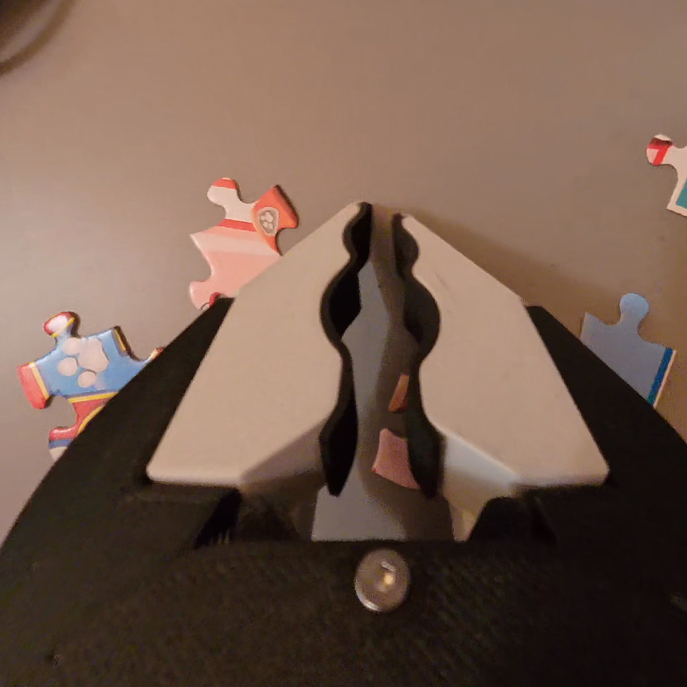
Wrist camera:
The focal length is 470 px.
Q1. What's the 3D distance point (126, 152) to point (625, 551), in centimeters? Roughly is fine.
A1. 17 centimeters

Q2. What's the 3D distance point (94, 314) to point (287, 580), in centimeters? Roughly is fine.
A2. 13 centimeters

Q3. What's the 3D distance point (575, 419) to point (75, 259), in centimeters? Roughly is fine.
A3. 16 centimeters

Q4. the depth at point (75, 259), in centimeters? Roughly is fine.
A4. Roughly 16 centimeters.

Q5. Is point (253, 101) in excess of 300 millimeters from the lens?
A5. No

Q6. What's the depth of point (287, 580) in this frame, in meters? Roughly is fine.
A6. Around 0.06 meters.

